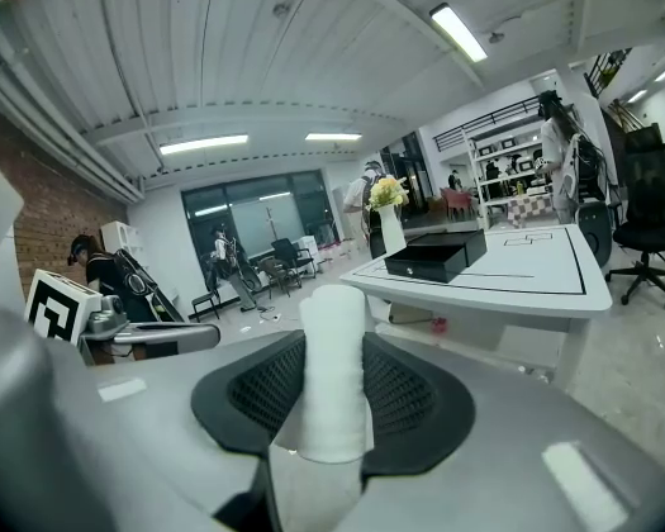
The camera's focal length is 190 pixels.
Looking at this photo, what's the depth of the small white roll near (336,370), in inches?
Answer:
3.9 in
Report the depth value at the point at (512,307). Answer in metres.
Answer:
0.283 m
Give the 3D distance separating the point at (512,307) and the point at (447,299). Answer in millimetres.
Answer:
143 mm
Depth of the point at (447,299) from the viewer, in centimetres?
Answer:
40.6 cm
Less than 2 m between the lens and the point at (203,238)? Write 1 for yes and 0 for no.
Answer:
0
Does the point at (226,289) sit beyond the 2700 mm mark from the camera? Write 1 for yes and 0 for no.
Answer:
1
